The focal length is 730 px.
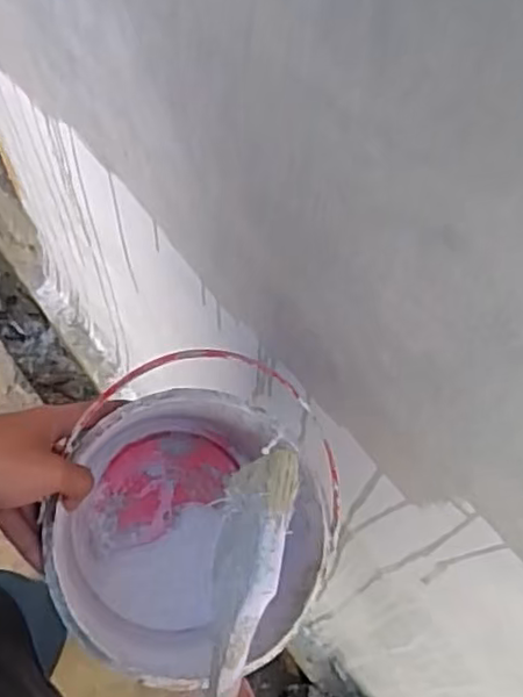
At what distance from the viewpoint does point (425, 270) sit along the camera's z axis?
0.368 m

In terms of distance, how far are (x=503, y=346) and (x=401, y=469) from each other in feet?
0.744

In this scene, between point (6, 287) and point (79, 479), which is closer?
point (79, 479)

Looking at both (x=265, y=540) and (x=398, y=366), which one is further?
(x=398, y=366)

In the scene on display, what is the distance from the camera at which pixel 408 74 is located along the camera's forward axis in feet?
0.977

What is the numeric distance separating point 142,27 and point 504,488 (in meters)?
0.373

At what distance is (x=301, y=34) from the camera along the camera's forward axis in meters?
0.335

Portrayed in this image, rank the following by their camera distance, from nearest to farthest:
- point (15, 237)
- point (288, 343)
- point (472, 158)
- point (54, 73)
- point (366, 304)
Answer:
point (472, 158), point (366, 304), point (288, 343), point (54, 73), point (15, 237)

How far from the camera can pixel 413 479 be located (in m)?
0.551

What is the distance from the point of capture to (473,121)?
0.929 feet

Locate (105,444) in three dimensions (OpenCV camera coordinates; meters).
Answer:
(-0.136, 0.083, 0.640)

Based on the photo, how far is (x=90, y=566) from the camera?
0.643 meters

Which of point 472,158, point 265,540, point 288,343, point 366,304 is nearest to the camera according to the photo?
point 472,158

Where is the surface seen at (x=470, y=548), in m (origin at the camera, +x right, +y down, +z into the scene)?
(0.148, 0.141, 0.530)

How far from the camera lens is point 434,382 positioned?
0.429 metres

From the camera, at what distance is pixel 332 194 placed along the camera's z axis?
1.308 feet

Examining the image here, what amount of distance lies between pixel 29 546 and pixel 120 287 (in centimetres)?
64.1

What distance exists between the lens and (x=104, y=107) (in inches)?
25.21

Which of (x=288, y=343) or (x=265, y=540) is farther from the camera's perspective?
(x=288, y=343)

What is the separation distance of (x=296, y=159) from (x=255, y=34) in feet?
0.244

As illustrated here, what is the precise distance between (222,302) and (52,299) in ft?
3.269

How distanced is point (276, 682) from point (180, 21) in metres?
1.225

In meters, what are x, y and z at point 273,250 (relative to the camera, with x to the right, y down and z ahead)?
(0.009, -0.070, 0.511)
